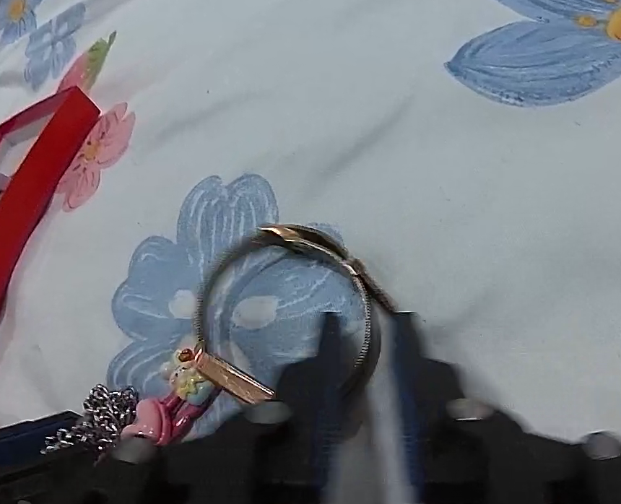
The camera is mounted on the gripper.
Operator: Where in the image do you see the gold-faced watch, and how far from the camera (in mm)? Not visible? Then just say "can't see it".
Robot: [238, 378], 122 mm
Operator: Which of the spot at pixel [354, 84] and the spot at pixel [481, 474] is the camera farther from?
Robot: The spot at pixel [354, 84]
